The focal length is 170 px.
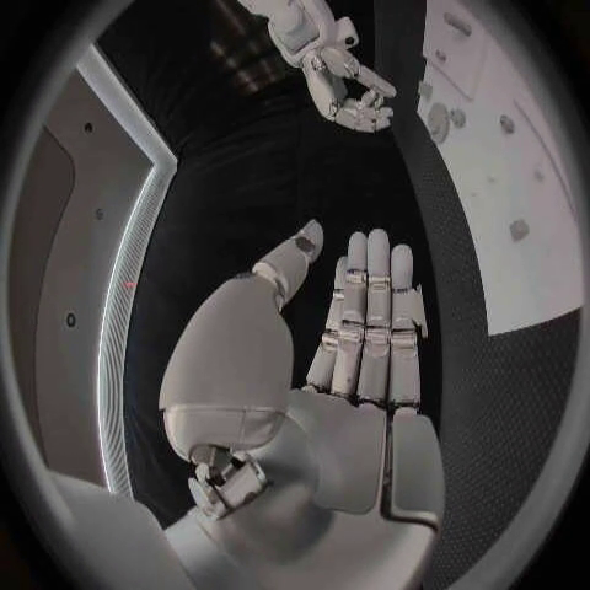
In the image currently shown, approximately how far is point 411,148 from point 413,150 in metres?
0.013

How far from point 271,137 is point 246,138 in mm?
250

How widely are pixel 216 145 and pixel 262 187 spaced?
0.863 m

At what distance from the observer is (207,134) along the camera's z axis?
1.095m

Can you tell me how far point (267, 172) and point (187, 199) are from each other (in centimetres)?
65.8

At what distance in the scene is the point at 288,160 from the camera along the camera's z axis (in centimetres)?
80.0

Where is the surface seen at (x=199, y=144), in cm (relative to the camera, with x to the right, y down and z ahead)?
(-91.4, -112.6, 115.9)

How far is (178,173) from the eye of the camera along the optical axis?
1219 millimetres

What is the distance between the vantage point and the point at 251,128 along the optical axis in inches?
41.67

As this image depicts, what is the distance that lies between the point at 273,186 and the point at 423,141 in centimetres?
70.6

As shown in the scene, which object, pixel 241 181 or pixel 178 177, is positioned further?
pixel 178 177

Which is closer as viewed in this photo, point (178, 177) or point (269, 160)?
point (269, 160)

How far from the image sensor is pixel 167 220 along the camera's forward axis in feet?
3.256

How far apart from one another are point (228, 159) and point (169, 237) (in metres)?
0.612

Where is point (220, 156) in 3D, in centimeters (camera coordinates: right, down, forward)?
(-59.6, -85.8, 104.7)

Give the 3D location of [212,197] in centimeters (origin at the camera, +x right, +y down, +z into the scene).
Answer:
(-53.5, -48.8, 89.9)

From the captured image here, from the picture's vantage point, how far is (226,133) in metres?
1.130

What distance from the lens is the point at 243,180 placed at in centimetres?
86.4

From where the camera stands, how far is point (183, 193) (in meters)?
1.040

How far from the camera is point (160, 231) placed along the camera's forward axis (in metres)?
0.981
